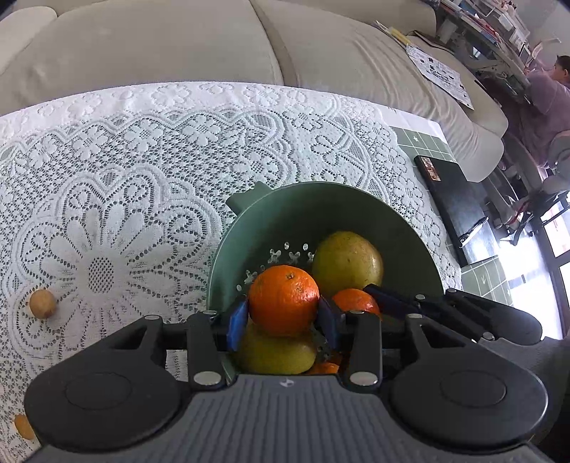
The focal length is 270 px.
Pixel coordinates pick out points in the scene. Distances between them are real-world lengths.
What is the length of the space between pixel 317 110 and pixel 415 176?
19.3 centimetres

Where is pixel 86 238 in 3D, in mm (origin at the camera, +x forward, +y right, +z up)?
(206, -196, 0)

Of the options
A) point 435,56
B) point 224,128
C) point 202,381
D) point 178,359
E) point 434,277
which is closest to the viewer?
point 202,381

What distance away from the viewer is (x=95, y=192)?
8.96 inches

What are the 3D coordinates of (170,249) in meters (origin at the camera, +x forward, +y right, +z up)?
(0.231, -0.107, -0.011)

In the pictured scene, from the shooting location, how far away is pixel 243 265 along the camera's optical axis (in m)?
0.226

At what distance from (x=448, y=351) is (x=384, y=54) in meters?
0.833

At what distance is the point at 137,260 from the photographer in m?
0.217

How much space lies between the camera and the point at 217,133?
1.012 ft

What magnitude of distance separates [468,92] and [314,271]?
106.7cm

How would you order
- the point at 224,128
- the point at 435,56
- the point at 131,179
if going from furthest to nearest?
the point at 435,56 > the point at 224,128 > the point at 131,179

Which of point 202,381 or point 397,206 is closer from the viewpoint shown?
point 202,381

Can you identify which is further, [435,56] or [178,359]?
[435,56]

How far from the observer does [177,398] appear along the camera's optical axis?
5.1 centimetres

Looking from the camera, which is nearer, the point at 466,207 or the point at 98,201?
the point at 98,201

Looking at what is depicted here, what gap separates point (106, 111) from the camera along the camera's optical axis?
27.3 centimetres

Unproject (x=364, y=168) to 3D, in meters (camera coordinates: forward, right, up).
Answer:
(0.362, 0.113, 0.101)

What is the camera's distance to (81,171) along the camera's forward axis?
23.1cm

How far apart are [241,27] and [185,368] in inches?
26.90

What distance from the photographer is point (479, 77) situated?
1056 millimetres

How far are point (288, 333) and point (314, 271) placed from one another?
0.104 m

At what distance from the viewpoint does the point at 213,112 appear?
0.322 metres

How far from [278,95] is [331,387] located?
415 millimetres
